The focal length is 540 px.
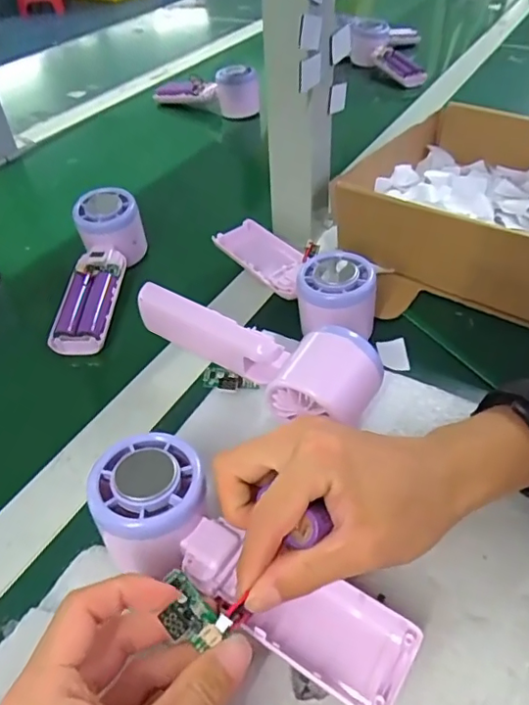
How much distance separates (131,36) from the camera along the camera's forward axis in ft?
3.526

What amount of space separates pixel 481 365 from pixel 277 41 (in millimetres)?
268

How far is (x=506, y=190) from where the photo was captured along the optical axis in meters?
0.518

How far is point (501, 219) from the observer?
1.632ft

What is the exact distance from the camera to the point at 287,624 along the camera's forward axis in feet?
0.810

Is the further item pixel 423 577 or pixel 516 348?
pixel 516 348

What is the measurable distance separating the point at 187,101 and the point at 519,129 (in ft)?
1.473

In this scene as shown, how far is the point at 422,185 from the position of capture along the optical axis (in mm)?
512

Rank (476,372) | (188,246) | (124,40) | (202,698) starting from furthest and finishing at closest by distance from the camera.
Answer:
(124,40)
(188,246)
(476,372)
(202,698)

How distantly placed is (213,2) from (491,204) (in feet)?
3.636

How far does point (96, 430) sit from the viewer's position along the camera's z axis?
1.191 feet

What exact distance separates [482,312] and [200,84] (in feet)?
1.767

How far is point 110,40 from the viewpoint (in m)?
1.070

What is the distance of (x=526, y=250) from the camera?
0.378 meters

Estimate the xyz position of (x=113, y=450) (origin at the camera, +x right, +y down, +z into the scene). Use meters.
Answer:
(-0.076, 0.050, 0.274)

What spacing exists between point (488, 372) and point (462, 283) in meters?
0.081

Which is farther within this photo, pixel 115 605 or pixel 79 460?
pixel 79 460

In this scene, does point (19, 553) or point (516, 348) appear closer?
point (19, 553)

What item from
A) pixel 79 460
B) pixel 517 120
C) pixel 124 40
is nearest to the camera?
pixel 79 460

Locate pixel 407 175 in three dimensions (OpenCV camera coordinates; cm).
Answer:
(14.0, -17.4, 53.6)

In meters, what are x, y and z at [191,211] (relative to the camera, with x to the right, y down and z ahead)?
(-0.089, -0.172, 0.666)

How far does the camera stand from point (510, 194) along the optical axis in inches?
20.31

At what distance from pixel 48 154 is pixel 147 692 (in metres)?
0.647
